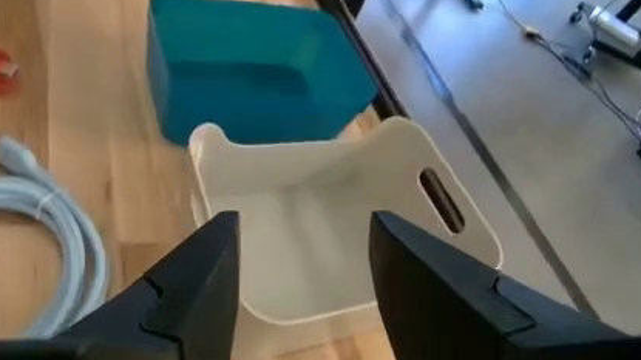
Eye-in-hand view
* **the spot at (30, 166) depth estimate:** 306 millimetres
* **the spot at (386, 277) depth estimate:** 96 millimetres
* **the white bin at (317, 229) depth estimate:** 396 millimetres
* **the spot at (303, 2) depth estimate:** 613 millimetres
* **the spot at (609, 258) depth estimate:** 2006 millimetres
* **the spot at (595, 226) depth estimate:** 2099 millimetres
